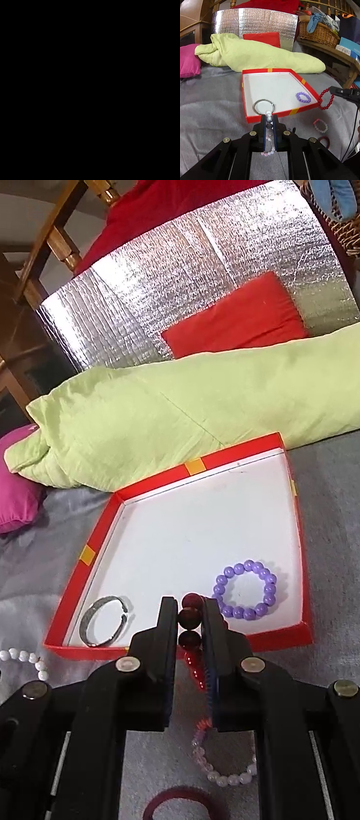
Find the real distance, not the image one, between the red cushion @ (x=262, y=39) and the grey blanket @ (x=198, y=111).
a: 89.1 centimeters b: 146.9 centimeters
a
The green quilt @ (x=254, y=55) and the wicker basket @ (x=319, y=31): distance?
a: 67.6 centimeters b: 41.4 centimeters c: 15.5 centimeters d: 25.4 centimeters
a
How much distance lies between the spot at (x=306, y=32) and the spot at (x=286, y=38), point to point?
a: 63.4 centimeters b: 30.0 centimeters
b
